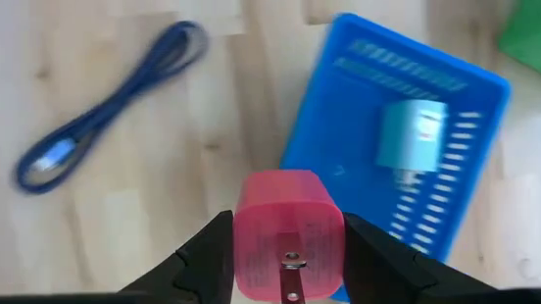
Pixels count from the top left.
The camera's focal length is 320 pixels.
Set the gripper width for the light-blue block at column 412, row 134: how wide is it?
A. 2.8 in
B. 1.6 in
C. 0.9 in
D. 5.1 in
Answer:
B.
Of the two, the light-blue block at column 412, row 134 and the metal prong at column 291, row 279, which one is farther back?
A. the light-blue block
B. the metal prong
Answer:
A.
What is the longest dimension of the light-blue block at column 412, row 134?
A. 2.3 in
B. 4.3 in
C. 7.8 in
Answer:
A.
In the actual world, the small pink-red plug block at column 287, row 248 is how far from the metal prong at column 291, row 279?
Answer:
0.3 in
